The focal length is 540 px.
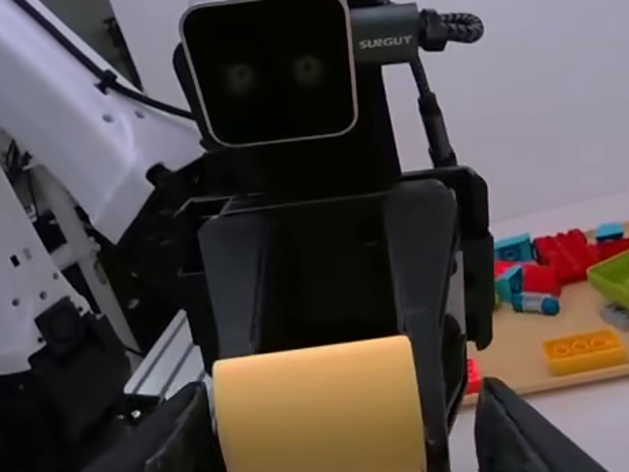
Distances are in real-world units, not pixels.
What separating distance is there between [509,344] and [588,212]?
336 millimetres

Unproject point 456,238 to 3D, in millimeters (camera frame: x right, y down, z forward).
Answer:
(38, 1, 142)

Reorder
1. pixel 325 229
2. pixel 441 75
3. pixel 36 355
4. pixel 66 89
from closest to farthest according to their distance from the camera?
1. pixel 325 229
2. pixel 66 89
3. pixel 36 355
4. pixel 441 75

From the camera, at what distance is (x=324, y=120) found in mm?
145

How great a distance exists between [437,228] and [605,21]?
0.735 metres

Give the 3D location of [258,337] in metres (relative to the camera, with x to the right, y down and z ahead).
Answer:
(-0.012, 0.023, 0.122)

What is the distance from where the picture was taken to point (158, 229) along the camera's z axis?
26.9 cm

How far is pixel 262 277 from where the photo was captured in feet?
0.444

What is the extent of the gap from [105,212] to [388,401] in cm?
22.3

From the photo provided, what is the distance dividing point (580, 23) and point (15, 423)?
2.570 feet

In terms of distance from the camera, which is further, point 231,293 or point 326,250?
point 326,250

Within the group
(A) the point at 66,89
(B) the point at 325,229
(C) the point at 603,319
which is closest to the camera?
(B) the point at 325,229

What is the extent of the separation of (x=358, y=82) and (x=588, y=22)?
713mm

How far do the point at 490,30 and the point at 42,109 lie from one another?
25.12 inches

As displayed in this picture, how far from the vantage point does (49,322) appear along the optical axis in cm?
36.7

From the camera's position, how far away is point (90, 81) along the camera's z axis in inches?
10.92

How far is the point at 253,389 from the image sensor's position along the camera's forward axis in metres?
0.087

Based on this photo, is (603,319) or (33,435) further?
(603,319)

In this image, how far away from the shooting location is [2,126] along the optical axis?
283 millimetres

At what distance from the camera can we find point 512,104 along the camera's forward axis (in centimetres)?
76.2

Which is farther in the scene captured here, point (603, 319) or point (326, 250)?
point (603, 319)

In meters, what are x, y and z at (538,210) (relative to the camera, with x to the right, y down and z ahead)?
(0.349, -0.039, 0.816)

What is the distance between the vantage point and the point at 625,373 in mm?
444
